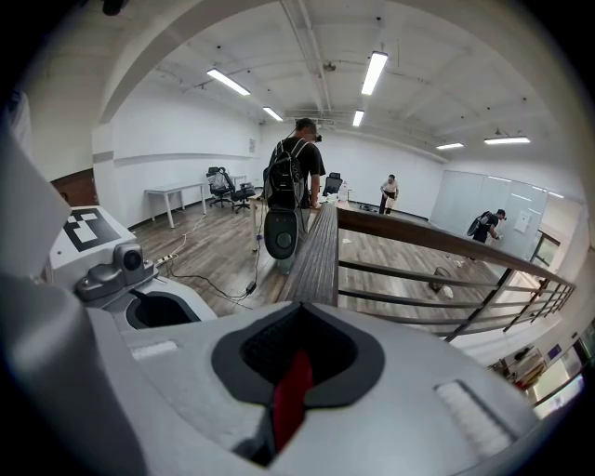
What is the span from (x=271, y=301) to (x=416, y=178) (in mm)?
6178

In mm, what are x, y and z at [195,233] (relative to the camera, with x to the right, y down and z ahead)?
(-1740, -24, 2017)

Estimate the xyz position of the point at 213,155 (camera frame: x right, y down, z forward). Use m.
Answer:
(-2.524, -2.290, 3.366)

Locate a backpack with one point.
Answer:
(293, 181)

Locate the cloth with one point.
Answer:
(293, 400)

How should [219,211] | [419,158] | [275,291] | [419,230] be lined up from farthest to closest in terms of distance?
[419,158] → [219,211] → [275,291] → [419,230]

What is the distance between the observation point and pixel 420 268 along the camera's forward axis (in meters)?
1.793

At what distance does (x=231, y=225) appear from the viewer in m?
2.469

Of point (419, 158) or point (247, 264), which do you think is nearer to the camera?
point (247, 264)

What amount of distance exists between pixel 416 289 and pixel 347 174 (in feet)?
14.825

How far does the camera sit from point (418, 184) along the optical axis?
4.292 m

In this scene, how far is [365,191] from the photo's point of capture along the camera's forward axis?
16.015 feet

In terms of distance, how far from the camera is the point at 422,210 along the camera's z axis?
4537 millimetres

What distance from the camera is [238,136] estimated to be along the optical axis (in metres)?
3.957

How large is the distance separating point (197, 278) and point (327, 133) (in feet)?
18.631

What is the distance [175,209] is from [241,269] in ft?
9.571

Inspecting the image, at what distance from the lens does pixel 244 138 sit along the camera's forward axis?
427.9 cm

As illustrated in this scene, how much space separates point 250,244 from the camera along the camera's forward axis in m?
1.978

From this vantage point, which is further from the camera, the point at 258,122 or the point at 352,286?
the point at 258,122
